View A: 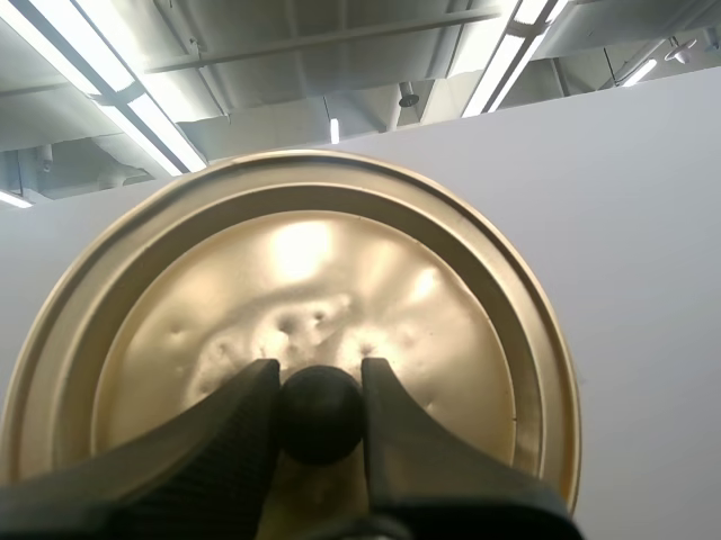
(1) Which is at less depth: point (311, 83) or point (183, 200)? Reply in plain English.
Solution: Point (183, 200) is closer.
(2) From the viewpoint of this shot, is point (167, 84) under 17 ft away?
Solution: yes
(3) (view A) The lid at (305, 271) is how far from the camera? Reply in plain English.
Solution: Somewhere near 0.5 ft.
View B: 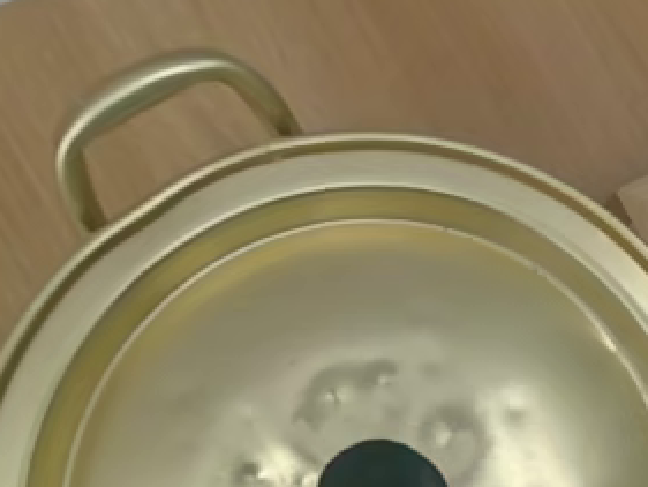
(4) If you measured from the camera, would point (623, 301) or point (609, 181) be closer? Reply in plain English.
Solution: Pretty sure it's point (623, 301).
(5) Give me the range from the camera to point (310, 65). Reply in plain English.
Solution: The camera is 1.0 ft from point (310, 65).
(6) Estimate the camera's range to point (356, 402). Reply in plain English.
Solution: The depth is 0.6 ft.
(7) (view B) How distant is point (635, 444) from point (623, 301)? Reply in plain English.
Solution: approx 0.1 ft
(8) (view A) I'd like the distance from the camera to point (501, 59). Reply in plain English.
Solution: Roughly 7.0 ft from the viewpoint.
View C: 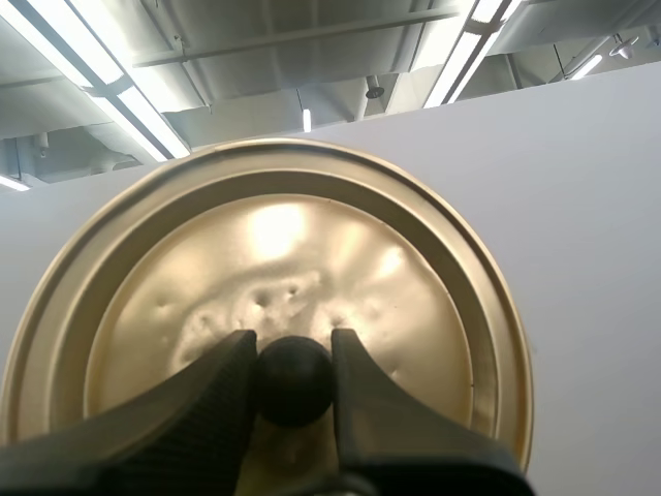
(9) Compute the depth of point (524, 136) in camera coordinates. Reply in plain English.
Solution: The camera is 1.3 ft from point (524, 136).
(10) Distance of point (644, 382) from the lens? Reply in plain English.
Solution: About 1.0 ft from the camera.
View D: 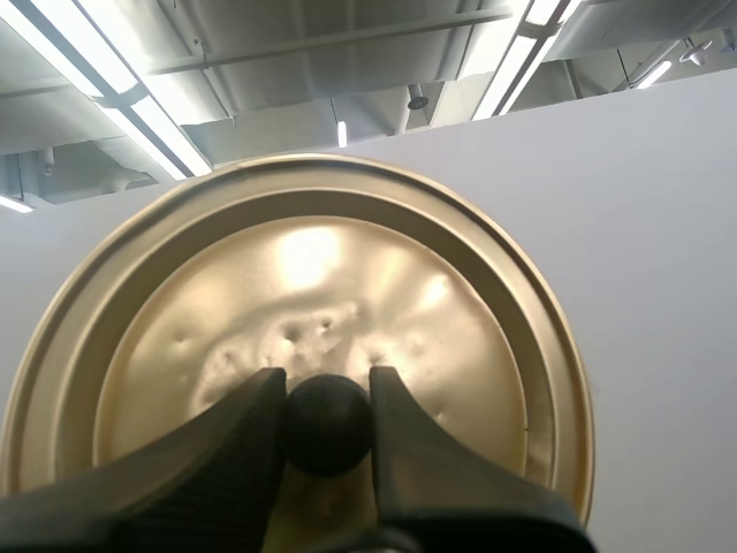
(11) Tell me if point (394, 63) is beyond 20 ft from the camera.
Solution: no
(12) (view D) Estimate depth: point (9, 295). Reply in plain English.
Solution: Maybe 1.2 ft.
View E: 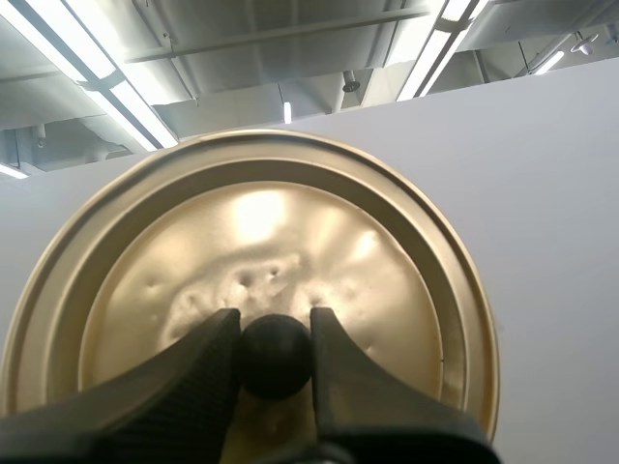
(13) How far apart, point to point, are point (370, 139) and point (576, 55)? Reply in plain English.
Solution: ~11.2 ft
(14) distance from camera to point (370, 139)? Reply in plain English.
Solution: Maybe 1.3 ft.
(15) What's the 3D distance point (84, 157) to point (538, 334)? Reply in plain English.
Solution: I get 11.5 ft.
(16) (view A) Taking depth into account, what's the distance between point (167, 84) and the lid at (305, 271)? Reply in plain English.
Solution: It's about 8.3 ft.
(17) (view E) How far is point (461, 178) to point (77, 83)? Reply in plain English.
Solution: I'd say 7.7 ft.
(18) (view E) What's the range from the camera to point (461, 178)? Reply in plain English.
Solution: Roughly 1.3 ft.
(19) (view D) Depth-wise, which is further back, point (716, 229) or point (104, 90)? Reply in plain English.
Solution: Point (104, 90) is the more distant one.
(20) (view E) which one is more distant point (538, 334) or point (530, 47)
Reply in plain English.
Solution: Point (530, 47), I'd say.
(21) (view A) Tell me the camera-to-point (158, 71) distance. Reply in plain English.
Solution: Maybe 6.9 ft.
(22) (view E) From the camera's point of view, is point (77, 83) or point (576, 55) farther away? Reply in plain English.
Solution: I'd go with point (576, 55).
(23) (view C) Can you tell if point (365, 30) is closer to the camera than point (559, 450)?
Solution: no
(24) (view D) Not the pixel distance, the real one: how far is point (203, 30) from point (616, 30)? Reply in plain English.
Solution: Somewhere around 6.4 ft.
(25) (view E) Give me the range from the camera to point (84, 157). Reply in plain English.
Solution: Estimated at 10.0 ft.
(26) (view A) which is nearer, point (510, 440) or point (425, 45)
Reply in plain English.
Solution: The nearer one is point (510, 440).
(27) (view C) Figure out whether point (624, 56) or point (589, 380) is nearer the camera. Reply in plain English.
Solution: The nearer one is point (589, 380).
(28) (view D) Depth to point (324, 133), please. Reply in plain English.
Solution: Depth: 9.3 ft.
